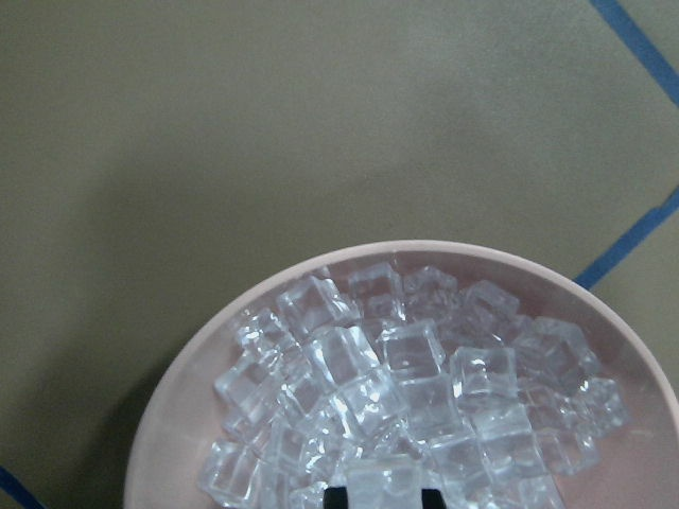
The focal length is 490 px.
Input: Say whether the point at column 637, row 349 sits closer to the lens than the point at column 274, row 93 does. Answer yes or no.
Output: Yes.
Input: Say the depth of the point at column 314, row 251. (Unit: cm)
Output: 25.6 cm.
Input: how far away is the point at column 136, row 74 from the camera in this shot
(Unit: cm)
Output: 24.2 cm.
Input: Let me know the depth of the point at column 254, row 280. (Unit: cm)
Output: 25.7 cm.
